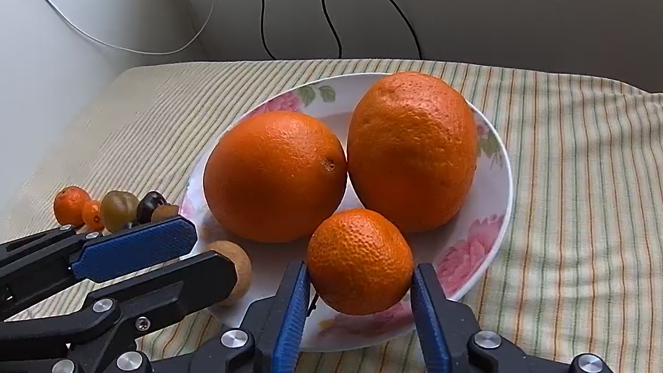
1. For the mandarin, is its width over 0.69 in?
Yes
2. Find the depth of the mandarin. Round it.
4 in
